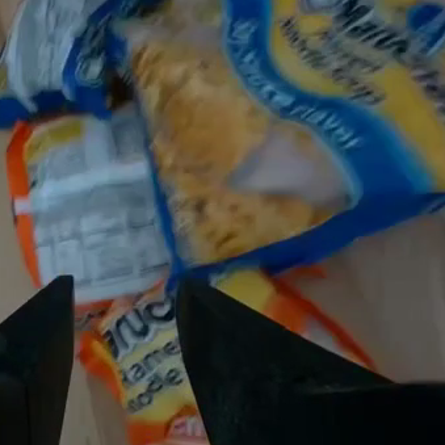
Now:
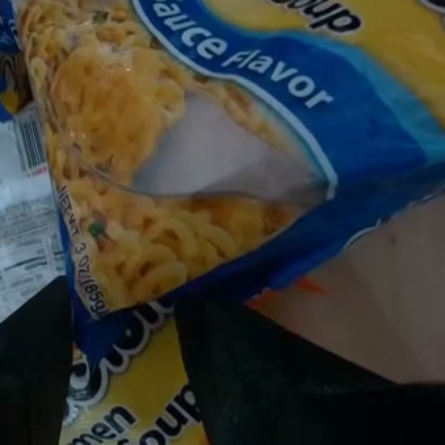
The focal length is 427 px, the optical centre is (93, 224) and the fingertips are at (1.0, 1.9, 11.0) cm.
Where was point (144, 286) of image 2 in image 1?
[225, 249]
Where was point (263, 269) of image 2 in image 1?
[300, 250]
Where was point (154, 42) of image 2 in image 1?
[241, 91]
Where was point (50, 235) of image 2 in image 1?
[128, 212]
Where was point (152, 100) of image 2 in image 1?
[242, 130]
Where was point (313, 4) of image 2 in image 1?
[351, 83]
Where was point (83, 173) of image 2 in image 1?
[187, 171]
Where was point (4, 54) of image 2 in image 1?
[110, 71]
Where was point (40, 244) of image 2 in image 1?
[119, 218]
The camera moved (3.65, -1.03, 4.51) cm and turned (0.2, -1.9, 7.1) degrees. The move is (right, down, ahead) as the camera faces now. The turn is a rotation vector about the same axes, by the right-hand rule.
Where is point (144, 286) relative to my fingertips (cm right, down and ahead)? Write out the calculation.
Same point in image 1: (225, 249)
Lens distortion: small
Corrected for the turn = (225, 249) rotated by (-0.2, 1.9, -7.1) degrees = (243, 233)
Shift in x = 243 - 144 = 99 px
Pixels from centre = 243 - 93 = 150 px
Depth = (focal length × move right - pixels from centre × move ahead) / shift = (427 × 3.65 - 150 × 4.51) / 99 = (1558.55 - 676.5) / 99 = 882.05 / 99 = 8.9 cm
Right of the camera = (x - centre x) × depth / focal length = (144 - 93) × 8.9 / 427 = 1.1 cm
Down from the camera = (y - centre y) × depth / focal length = (286 - 224) × 8.9 / 427 = 1.3 cm
From the fingertips = (right, down, depth) - fingertips = (1.1, 1.3, 8.9) - (1.0, 1.9, 11.0) = (0.1, -0.6, -2.1) cm
Between the fingers? maybe
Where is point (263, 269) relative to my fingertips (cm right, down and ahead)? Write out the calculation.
Same point in image 1: (300, 250)
Lens distortion: small
Corrected for the turn = (300, 250) rotated by (-0.2, 1.9, -7.1) degrees = (320, 225)
Shift in x = 320 - 263 = 57 px
Pixels from centre = 320 - 93 = 227 px
Depth = (focal length × move right - pixels from centre × move ahead) / shift = (427 × 3.65 - 227 × 4.51) / 57 = (1558.55 - 1023.77) / 57 = 534.78 / 57 = 9.4 cm
Right of the camera = (x - centre x) × depth / focal length = (263 - 93) × 9.4 / 427 = 3.7 cm
Down from the camera = (y - centre y) × depth / focal length = (269 - 224) × 9.4 / 427 = 1.0 cm
From the fingertips = (right, down, depth) - fingertips = (3.7, 1.0, 9.4) - (1.0, 1.9, 11.0) = (2.7, -0.9, -1.6) cm
Between the fingers? maybe
